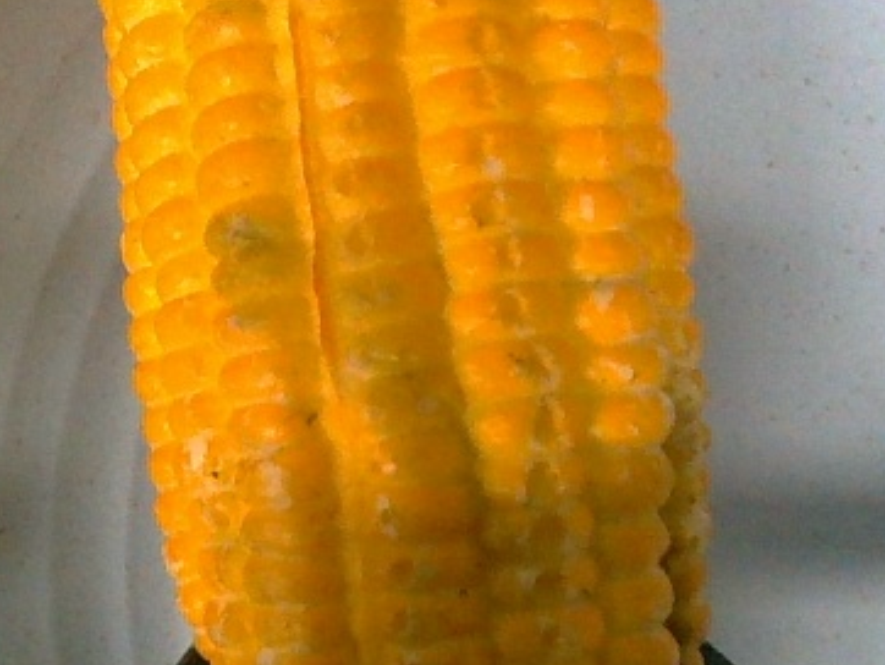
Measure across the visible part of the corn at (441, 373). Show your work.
True size ≈ 4.2 cm
Endpoints: (141, 398), (697, 352)
Size in pixels = sqrt((697 - 141)^2 + (398 - 352)^2) = 558 px
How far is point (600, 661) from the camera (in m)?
0.07
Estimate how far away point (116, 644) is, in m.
0.11
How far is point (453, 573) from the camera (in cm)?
6.6
